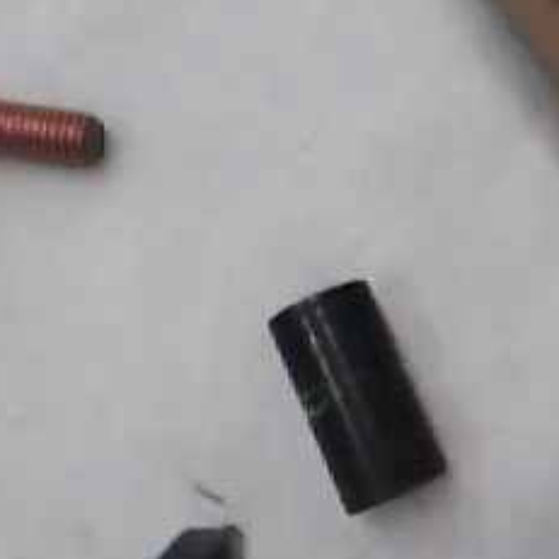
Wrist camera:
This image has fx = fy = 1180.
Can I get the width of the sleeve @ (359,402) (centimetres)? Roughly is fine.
Something like 2 cm.
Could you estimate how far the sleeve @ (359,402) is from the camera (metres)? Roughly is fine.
The camera is 0.19 m from the sleeve @ (359,402).
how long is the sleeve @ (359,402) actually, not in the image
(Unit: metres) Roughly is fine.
It's about 0.04 m long.
